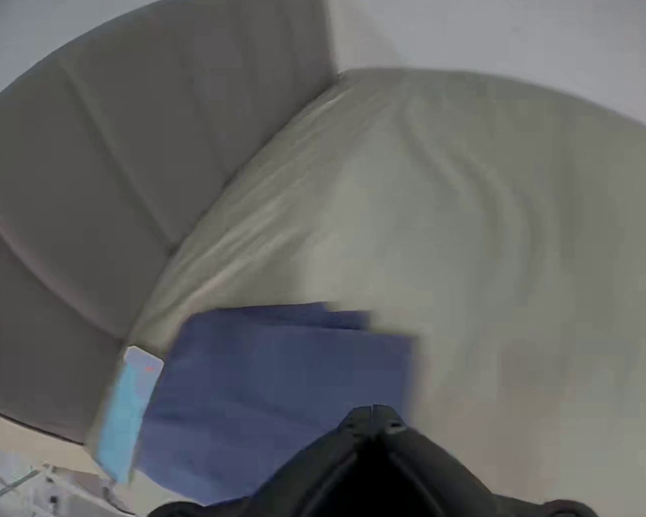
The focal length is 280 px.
Question: So how far away from us is the spot at pixel (424,470) in this picture (inches)? Tell me briefly.
Answer: Depth: 2.2 inches.

Question: What's the distance from my viewpoint to the spot at pixel (397,253) (inches)? Answer in a sentence.
Answer: Its depth is about 12.4 inches.

Question: How much distance lies between the spot at pixel (397,253) and the spot at pixel (359,142), point to point (inches)? Tell me briefly.
Answer: Roughly 10.4 inches in a straight line.

Question: What's the z-distance of the spot at pixel (579,251) from the camera (inches)? Answer in a sentence.
Answer: It's about 10.1 inches away.

Question: How far does the camera sit from the spot at pixel (431,463) (inches)? Tell me briefly.
Answer: Somewhere near 2.3 inches.

Question: Compute the depth difference, the spot at pixel (199,228) minus the spot at pixel (411,246). Report lengths in inches. Answer in a sentence.
Answer: The spot at pixel (199,228) is 4.7 inches farther back.

